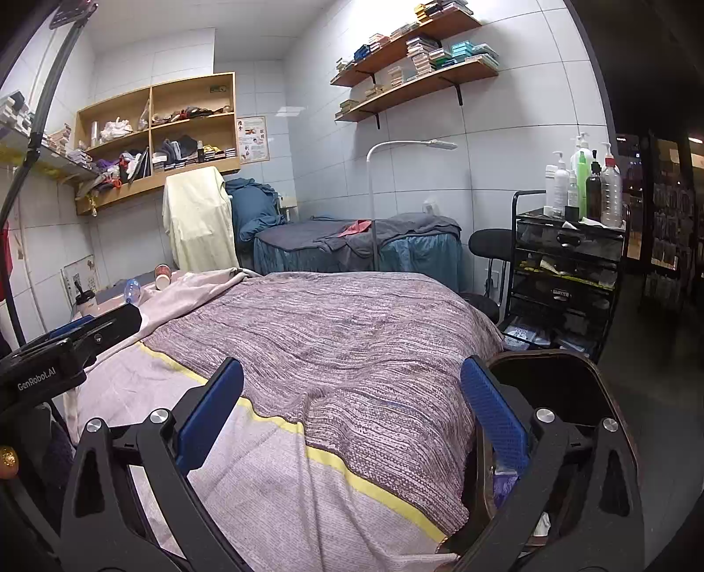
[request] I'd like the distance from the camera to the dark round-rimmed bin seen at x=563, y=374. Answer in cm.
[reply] 32.1 centimeters, roughly.
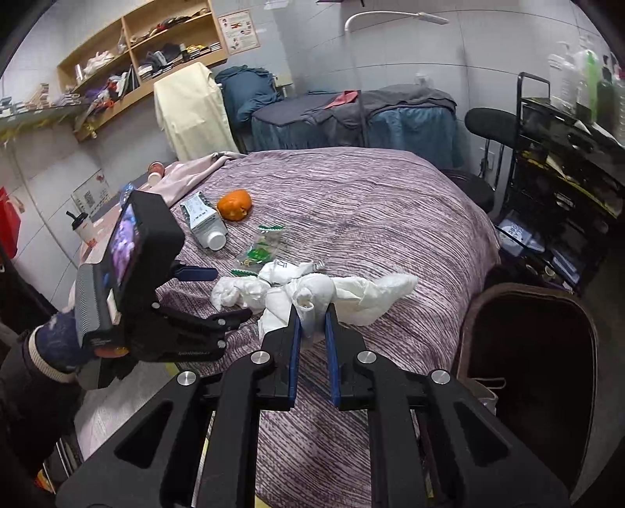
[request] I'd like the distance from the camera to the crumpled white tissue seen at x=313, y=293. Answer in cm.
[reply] 12.4 centimeters, roughly.
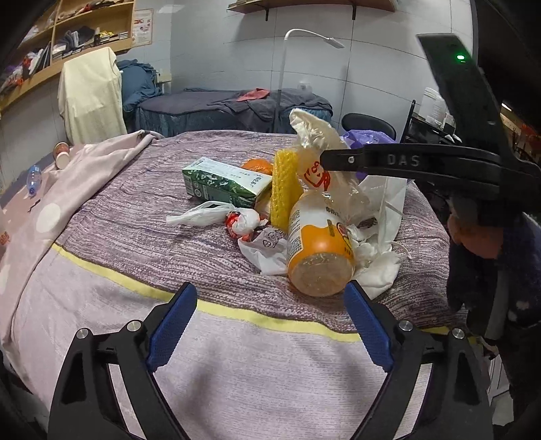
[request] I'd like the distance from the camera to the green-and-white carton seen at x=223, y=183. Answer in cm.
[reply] 23.8 centimeters, roughly.
